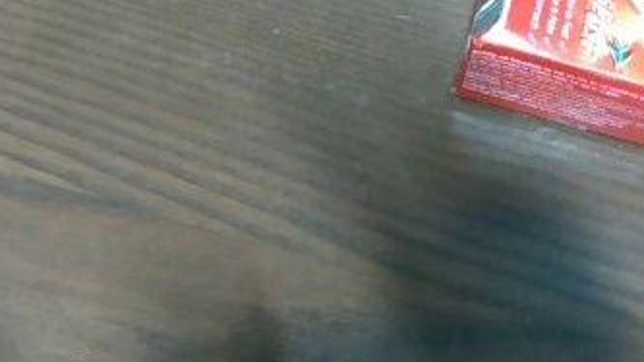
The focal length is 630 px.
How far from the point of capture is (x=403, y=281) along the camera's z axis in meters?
0.189

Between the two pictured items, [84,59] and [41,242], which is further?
[84,59]

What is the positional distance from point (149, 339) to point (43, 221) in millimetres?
52

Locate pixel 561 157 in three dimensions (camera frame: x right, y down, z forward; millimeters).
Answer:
(82, -8, 206)

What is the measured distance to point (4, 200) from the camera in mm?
208

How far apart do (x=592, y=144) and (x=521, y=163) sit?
27mm

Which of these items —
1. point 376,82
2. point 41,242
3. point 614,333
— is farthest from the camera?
point 376,82

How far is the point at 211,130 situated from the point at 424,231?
0.259 ft

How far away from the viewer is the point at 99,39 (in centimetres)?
23.6

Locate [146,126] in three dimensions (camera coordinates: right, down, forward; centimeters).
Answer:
(-5.8, -1.8, 21.9)

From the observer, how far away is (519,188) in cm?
20.1

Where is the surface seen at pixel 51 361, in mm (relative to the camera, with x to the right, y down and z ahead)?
(-74, 50, 184)

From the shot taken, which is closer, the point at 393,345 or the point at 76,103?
the point at 393,345

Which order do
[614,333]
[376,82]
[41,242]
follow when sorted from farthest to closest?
[376,82] → [41,242] → [614,333]

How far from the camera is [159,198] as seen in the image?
20.6 centimetres

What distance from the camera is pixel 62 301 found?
19.2 cm

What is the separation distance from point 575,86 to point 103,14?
0.171m

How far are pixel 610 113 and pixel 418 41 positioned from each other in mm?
74

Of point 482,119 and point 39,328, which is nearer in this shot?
point 39,328

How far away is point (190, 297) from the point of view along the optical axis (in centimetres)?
19.1

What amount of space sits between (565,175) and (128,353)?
14.6 centimetres

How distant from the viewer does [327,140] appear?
21.3 centimetres

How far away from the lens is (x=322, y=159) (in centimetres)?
21.0
